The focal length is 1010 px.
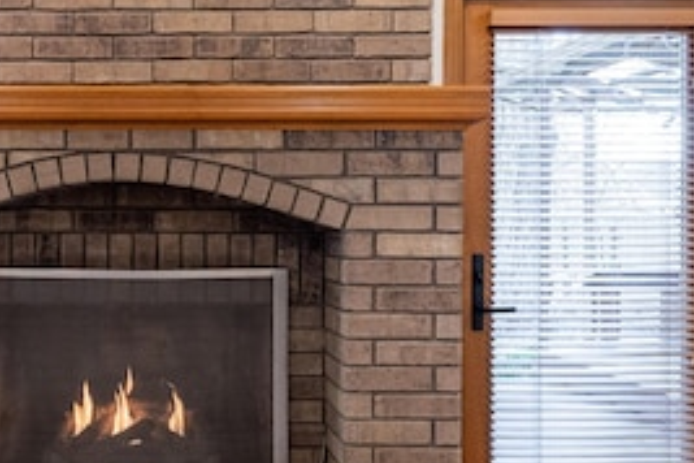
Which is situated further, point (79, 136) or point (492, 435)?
point (492, 435)

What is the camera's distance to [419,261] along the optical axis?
2.94m

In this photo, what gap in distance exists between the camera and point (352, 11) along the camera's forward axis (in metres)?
3.05

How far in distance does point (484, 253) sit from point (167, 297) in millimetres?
1012

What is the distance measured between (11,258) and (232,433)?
2.81 feet

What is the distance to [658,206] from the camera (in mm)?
3411

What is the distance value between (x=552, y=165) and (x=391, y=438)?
1035mm

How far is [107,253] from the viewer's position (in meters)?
2.99

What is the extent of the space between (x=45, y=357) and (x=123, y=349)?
9.4 inches

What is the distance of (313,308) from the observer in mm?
3118

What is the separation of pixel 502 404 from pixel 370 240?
775 mm

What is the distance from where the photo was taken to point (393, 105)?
2.85 m

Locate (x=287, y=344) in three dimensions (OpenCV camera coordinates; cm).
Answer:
(-19, 34, 308)

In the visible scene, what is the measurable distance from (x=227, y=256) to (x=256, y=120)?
483 millimetres

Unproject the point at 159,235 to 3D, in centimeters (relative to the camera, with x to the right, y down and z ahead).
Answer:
(-57, 1, 302)

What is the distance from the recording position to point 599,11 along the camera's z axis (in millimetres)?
3322

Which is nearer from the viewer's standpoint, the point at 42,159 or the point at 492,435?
the point at 42,159

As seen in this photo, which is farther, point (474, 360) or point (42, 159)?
point (474, 360)

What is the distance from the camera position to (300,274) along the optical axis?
122 inches

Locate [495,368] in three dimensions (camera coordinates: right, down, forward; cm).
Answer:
(45, 43, 331)

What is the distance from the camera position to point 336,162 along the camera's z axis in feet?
9.49
